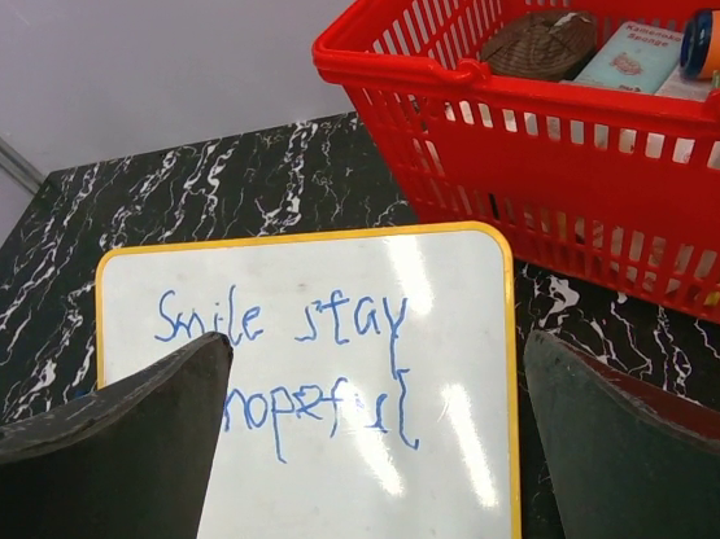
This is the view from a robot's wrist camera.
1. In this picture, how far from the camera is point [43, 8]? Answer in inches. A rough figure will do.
27 in
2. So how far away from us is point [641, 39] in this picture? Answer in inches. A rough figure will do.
19 in
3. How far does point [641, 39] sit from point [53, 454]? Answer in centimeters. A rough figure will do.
58 cm
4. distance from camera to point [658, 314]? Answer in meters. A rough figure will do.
0.43 m
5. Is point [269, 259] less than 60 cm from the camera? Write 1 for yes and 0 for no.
1
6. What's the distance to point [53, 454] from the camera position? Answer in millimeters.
72 mm
